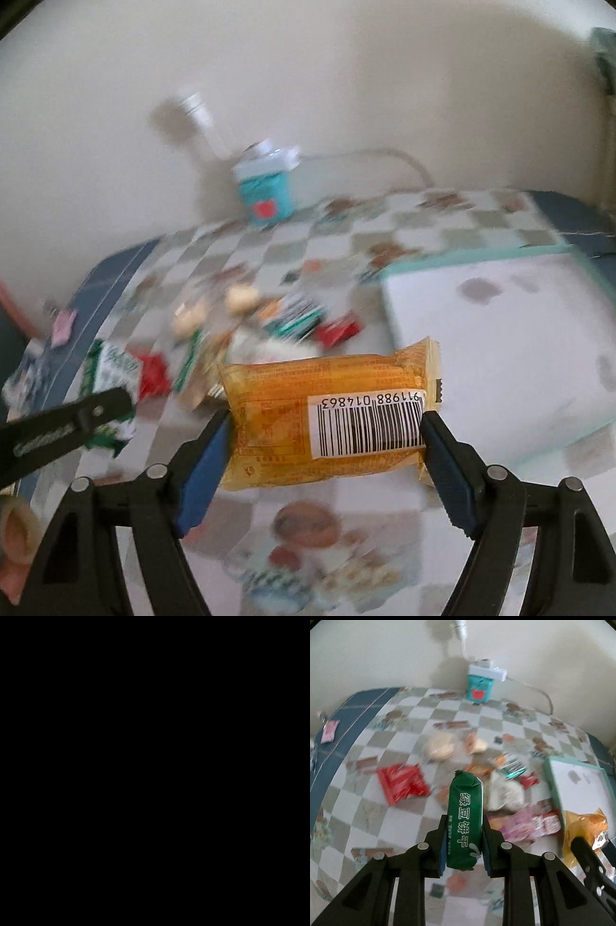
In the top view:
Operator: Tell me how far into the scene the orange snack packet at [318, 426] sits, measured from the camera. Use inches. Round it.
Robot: 4
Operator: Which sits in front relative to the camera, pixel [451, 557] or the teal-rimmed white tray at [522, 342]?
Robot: pixel [451, 557]
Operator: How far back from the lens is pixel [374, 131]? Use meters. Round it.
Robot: 0.45
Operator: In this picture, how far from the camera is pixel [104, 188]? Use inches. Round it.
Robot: 22
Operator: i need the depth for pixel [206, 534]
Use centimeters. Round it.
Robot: 18
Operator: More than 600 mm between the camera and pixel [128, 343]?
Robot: no
